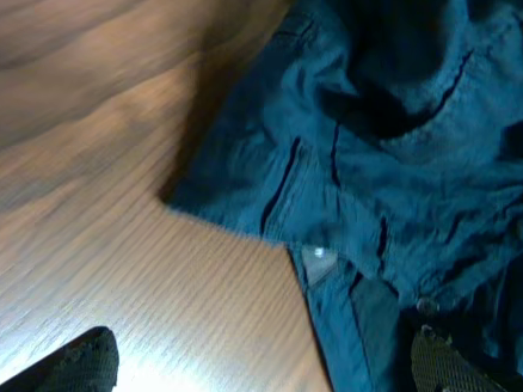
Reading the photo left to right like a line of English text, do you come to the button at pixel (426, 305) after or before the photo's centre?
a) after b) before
a
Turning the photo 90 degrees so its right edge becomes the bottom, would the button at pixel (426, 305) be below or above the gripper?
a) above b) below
b
